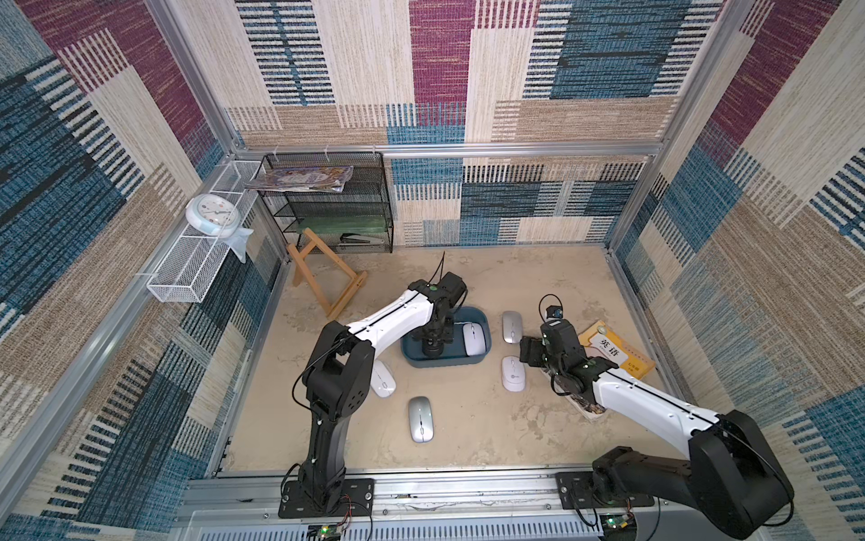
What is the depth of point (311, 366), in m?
0.537
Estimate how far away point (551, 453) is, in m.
0.806
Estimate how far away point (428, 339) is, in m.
0.830
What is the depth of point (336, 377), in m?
0.533
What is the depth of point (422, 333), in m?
0.838
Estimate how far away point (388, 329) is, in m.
0.567
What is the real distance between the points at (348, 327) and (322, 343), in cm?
4.6
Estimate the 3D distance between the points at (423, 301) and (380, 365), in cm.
34.6
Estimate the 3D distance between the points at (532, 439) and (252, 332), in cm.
85.9
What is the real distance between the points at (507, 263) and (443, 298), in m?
0.552
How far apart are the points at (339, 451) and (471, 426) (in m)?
0.348
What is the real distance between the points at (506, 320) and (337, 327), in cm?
62.8
